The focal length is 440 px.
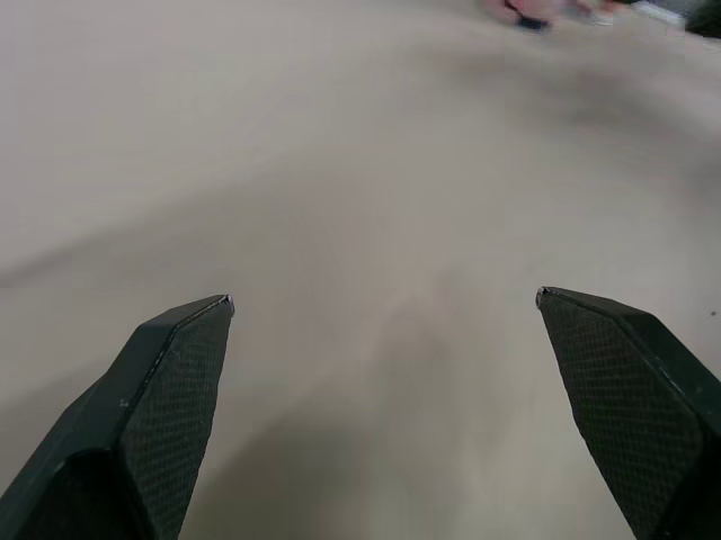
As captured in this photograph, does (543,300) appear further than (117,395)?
Yes

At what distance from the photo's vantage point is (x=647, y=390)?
0.065 metres

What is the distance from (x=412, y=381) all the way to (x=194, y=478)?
0.061 m

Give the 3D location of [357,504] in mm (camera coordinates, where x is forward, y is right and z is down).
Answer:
(89, -1, 48)

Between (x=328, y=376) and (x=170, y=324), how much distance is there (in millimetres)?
47

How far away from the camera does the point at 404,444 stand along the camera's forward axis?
4.11 inches

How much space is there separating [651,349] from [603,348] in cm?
1.1

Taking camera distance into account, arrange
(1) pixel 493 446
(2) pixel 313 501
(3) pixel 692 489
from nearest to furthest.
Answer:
(3) pixel 692 489 → (2) pixel 313 501 → (1) pixel 493 446

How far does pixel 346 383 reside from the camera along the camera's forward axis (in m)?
0.111

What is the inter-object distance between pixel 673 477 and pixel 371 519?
55 millimetres

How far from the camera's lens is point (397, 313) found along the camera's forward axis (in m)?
0.132

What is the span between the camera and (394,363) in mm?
120

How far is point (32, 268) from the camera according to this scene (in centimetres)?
11.0

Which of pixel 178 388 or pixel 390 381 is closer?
pixel 178 388

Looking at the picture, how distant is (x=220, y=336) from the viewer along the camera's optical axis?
95 mm

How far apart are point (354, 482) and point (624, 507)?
0.164 feet

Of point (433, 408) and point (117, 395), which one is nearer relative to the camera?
point (117, 395)

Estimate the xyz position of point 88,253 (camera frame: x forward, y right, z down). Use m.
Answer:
(0.118, -0.073, -0.004)

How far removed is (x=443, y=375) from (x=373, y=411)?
0.024m

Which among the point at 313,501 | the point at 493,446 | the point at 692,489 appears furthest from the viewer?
the point at 493,446

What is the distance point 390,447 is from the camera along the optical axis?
0.103m

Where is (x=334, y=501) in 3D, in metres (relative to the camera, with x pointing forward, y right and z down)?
(0.087, -0.006, 0.046)

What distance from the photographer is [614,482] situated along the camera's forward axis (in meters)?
0.076
